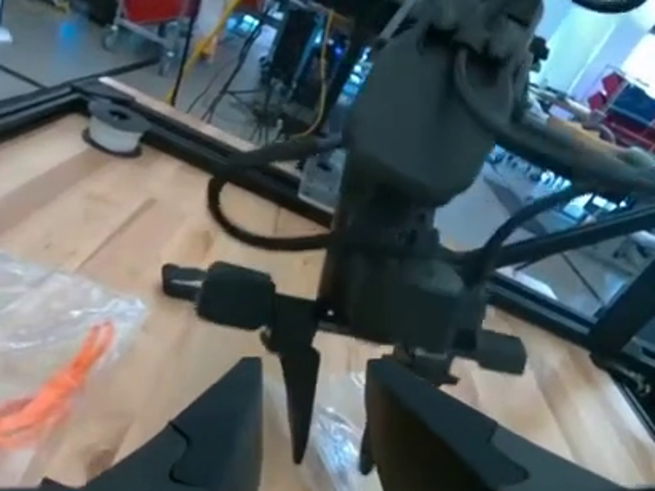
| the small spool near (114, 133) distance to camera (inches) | 21.9 |
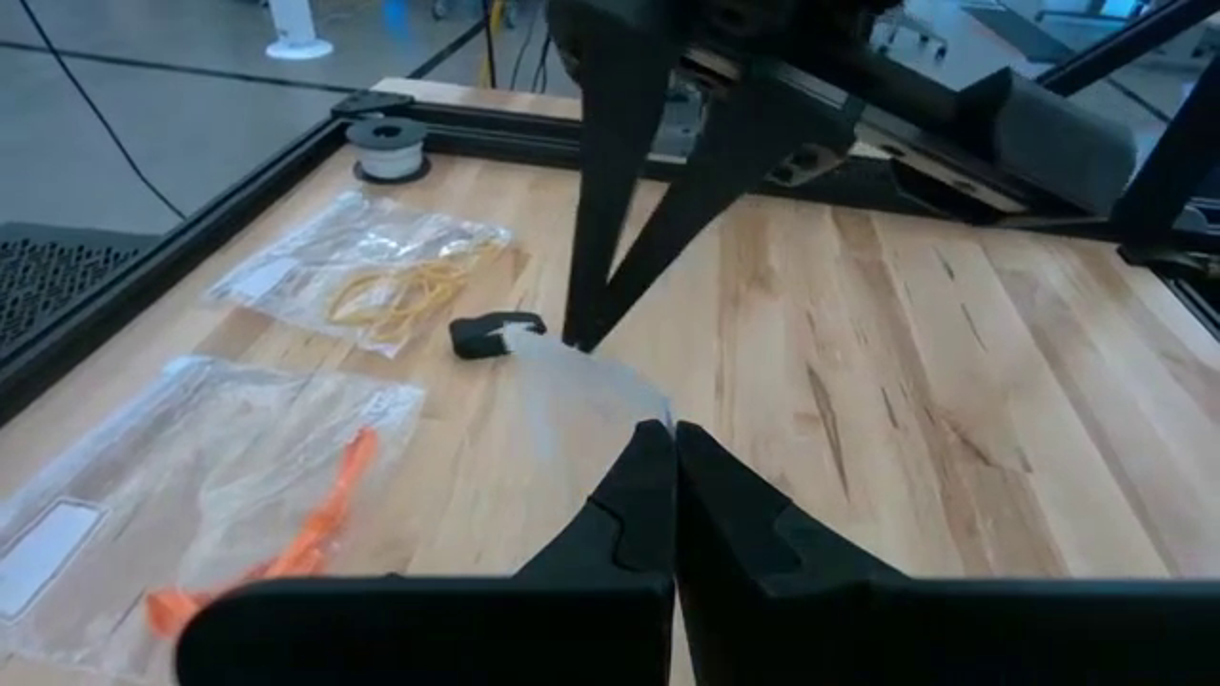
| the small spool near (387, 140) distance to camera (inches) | 21.0 |
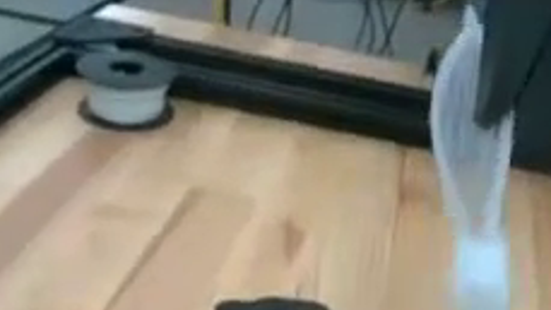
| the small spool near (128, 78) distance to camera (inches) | 21.5 |
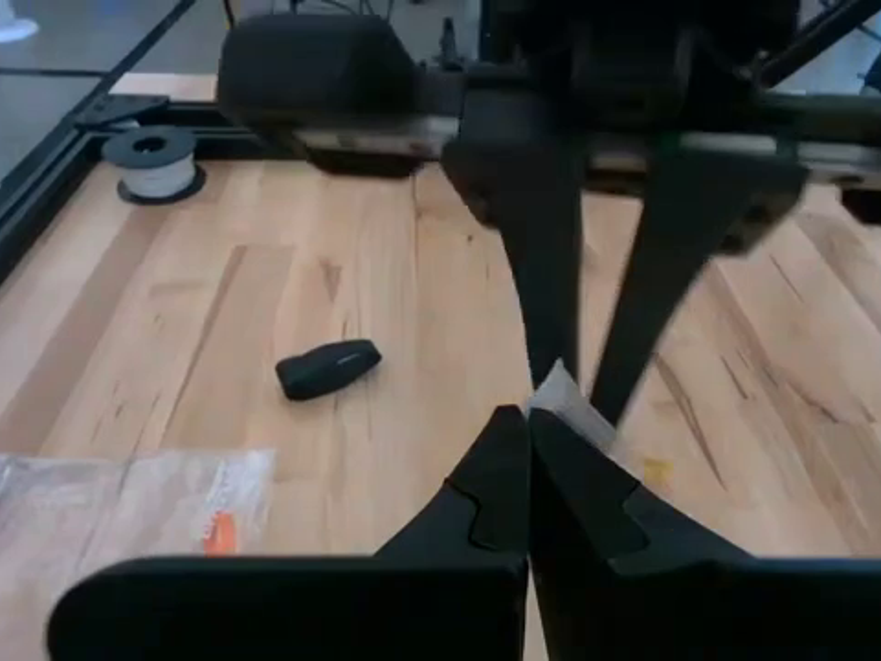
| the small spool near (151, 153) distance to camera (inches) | 18.1 |
